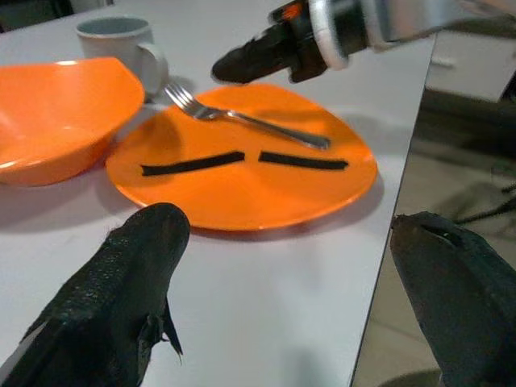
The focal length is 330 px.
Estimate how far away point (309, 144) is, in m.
0.31
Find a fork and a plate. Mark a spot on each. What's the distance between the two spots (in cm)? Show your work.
Fork: pixel (197, 110), depth ≈ 34.5 cm
Plate: pixel (235, 176), depth ≈ 27.6 cm
Gap across the image ≈ 8.6 cm
Depth gap = 34.5 - 27.6 = 6.9 cm
Distance = √(gap across the image² + depth gap²) = √(8.6² + 6.9²) = 11.0 cm
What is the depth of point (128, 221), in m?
0.08
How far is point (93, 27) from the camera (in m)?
0.36
